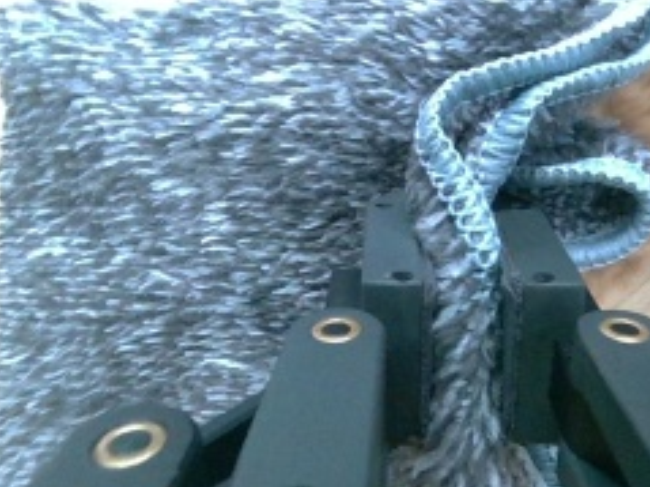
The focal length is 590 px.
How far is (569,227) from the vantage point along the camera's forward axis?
122 millimetres

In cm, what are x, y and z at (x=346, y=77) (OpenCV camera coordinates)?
(0.5, -3.3, 11.9)

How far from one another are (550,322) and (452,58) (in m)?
0.061

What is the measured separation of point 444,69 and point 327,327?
6.4 cm

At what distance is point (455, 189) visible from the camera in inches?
3.66

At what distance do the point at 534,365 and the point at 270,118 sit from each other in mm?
72

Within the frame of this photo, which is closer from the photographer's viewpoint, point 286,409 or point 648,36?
point 286,409

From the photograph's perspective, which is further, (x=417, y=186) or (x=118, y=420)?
(x=417, y=186)

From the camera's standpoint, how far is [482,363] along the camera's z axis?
0.278ft

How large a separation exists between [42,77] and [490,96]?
3.68 inches

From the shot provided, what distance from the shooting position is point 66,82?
0.131 m

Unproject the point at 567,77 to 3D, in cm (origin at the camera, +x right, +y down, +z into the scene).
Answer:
(4.4, -3.0, 10.3)

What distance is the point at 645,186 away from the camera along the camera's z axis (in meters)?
0.107

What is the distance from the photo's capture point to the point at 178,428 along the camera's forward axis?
64 mm

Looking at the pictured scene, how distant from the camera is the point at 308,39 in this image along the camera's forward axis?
0.123 metres

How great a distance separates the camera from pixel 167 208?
129 mm

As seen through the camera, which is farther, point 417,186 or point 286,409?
point 417,186

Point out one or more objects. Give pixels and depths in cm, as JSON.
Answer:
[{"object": "grey-blue flecked knit garment", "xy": [202, 210], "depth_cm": 12.7}]
